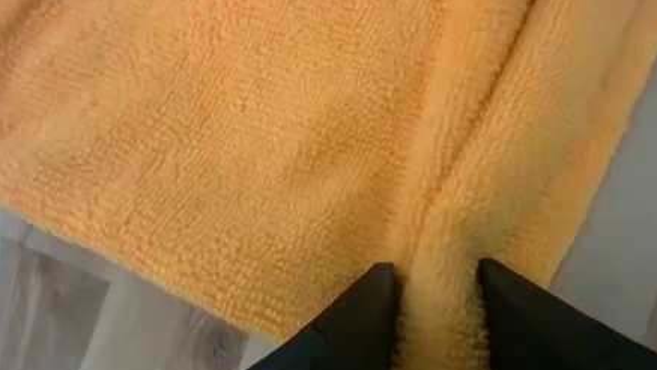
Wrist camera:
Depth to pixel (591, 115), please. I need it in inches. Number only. 4.1
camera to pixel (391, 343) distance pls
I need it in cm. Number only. 9.1
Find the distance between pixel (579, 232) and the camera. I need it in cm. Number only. 10.4
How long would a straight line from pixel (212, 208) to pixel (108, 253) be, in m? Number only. 0.027
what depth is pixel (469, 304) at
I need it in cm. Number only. 9.7
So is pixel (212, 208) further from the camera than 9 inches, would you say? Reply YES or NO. NO.
